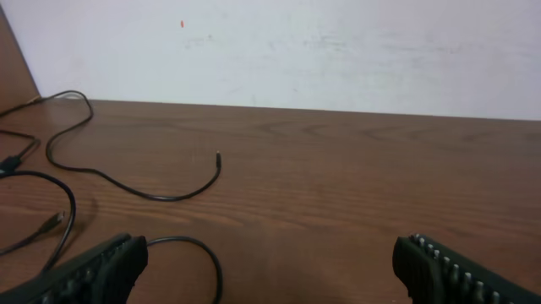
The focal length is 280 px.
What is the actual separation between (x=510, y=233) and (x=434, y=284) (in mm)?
343

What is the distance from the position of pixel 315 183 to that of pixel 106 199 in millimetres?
276

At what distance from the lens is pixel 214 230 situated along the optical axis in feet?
1.02

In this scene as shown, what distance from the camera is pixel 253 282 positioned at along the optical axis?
25.8 centimetres

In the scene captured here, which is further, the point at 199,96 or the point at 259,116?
the point at 199,96

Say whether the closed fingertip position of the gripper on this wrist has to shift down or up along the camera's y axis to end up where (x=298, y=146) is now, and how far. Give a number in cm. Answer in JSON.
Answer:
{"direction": "up", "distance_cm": 4.4}

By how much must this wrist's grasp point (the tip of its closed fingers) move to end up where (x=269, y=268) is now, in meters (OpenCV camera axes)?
(-0.002, 0.081, 0.177)

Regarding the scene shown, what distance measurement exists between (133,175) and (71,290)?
1.180ft

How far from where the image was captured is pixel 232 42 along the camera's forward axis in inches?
21.67

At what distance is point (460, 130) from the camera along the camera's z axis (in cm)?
55.1

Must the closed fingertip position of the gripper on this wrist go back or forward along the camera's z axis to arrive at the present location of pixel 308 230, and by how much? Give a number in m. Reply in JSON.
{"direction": "forward", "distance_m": 0.219}

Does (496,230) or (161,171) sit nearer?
(496,230)

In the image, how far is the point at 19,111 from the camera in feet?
1.84

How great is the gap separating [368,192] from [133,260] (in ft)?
1.10

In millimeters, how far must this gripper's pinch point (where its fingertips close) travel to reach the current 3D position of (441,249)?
53

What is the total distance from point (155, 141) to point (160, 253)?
9.70 inches

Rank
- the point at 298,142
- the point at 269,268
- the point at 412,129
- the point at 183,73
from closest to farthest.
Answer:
1. the point at 269,268
2. the point at 298,142
3. the point at 412,129
4. the point at 183,73

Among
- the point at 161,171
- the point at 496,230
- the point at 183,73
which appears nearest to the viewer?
the point at 496,230

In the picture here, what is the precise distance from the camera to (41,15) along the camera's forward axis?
54.2 cm

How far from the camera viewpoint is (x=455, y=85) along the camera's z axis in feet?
1.88

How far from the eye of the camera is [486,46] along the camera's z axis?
1.745 ft

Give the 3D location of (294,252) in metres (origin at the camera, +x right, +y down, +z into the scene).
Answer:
(0.023, 0.105, 0.290)

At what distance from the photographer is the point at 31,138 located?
18.53 inches

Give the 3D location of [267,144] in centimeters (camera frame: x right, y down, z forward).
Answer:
(-0.9, -1.3, 47.7)

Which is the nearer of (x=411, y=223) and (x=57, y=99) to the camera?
(x=411, y=223)

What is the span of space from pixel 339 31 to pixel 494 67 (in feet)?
1.07

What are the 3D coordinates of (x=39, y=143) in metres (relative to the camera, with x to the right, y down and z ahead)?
(-0.391, -0.014, 0.455)
